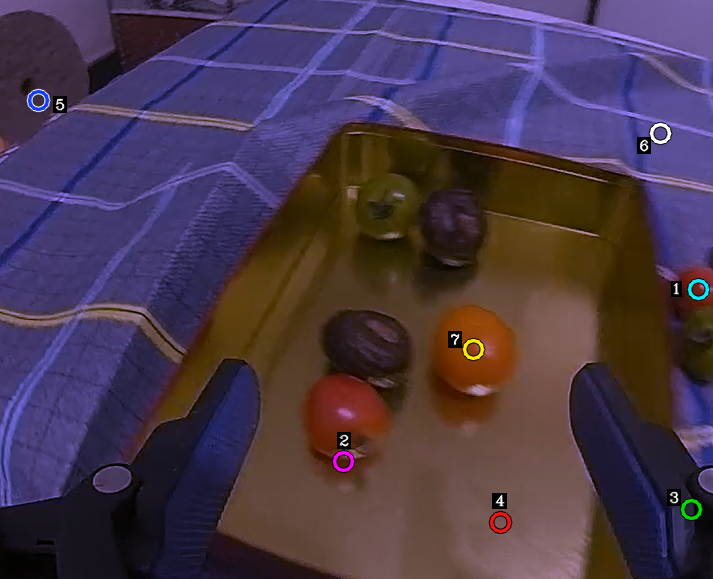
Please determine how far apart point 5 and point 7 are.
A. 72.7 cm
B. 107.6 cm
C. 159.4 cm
C.

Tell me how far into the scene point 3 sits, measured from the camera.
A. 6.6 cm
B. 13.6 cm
A.

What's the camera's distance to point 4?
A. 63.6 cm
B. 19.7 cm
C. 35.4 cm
B.

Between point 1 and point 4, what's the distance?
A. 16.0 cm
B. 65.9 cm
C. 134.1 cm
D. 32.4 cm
A.

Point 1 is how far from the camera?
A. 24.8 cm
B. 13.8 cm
A.

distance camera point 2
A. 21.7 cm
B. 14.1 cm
A.

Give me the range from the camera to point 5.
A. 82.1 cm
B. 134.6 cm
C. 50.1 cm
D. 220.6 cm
B.

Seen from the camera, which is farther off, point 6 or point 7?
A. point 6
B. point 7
A.

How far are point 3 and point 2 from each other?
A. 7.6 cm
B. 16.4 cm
B.

